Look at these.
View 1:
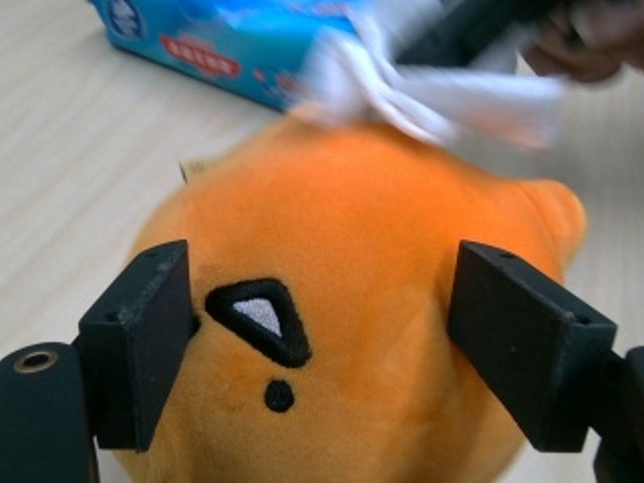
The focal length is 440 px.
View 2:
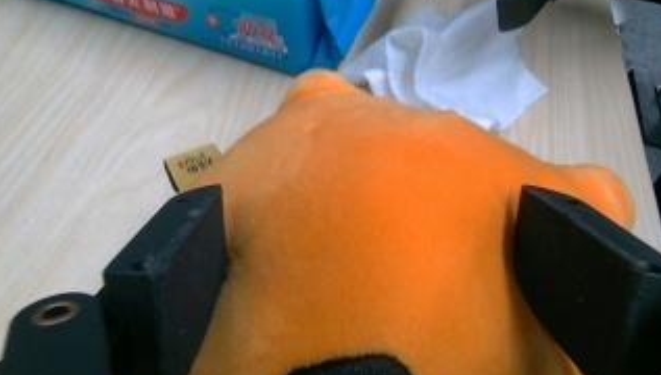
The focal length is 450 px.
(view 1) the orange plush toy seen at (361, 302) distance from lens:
10 centimeters
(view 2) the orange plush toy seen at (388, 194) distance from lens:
9 centimeters
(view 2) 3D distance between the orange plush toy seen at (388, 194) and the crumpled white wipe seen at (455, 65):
18 centimeters
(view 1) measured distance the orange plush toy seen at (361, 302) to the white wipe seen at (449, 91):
7 centimeters
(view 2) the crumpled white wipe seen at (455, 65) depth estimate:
24 centimeters
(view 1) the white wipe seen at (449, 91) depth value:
12 centimeters
